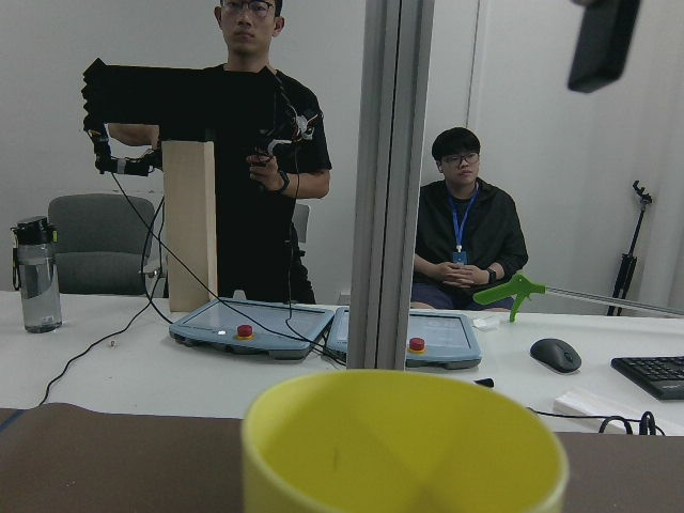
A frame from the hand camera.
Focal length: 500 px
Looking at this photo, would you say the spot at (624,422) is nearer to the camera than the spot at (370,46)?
nope
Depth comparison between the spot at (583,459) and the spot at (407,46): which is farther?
spot at (583,459)
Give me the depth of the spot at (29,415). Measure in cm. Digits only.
56.0
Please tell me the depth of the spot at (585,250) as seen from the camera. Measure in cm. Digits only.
250.0
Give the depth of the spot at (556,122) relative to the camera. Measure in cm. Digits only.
235.9
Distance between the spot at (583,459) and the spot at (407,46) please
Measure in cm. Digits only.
45.4
